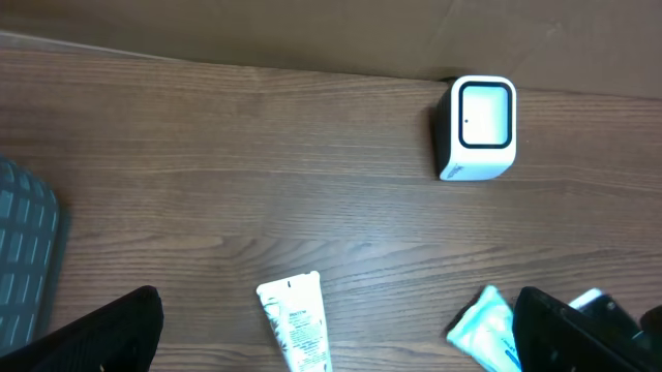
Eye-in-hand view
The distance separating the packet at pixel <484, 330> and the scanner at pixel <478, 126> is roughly two hundred fifty-three millimetres.
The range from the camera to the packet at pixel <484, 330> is four hundred eight millimetres.
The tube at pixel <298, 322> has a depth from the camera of three hundred seventy millimetres.
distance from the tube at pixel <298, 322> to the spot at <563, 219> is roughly four hundred four millimetres
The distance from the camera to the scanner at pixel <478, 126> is four hundred twenty-five millimetres.
